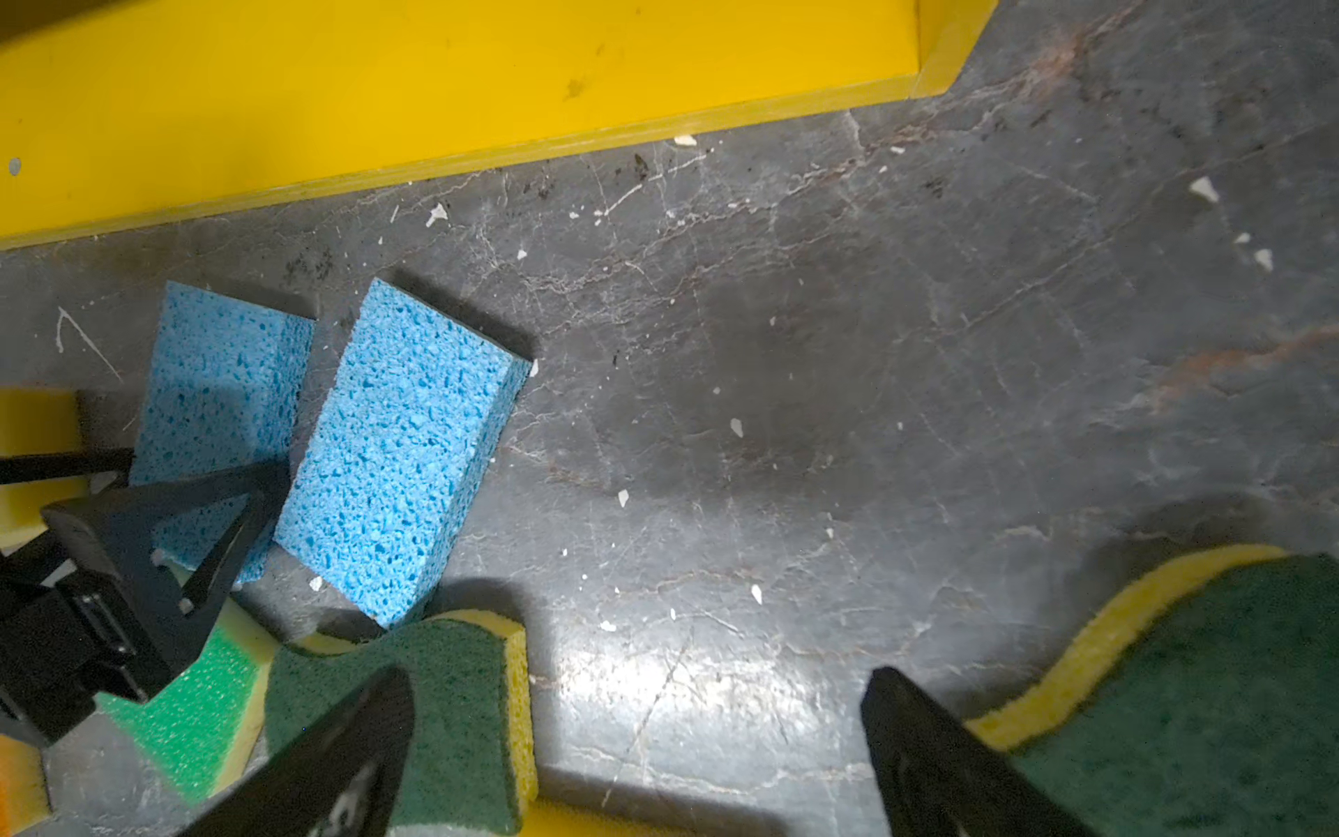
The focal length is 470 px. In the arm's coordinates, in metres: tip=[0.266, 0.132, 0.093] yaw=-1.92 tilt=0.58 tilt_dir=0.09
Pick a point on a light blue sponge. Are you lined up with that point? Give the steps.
Light blue sponge: at (415, 411)
Where the gripper would land: (695, 573)
Error right in the image ≈ -0.113 m
Error up in the image ≈ 0.059 m
Image right, in the arm's axes = (cos(yaw), sin(yaw)) = (cos(-1.92), sin(-1.92)) = (-0.342, -0.940)
Image up, in the arm's axes = (-sin(yaw), cos(yaw)) = (0.940, -0.342)
Move = error right × image right + error up × image up = -0.113 × (-0.342, -0.940) + 0.059 × (0.940, -0.342) = (0.094, 0.086) m
Target = tip + move = (0.266, 0.132) + (0.094, 0.086) = (0.360, 0.218) m
Length of the move = √(0.094² + 0.086²) = 0.127 m
Lined up (within 0.02 m)? 0.127 ≥ 0.02, so no
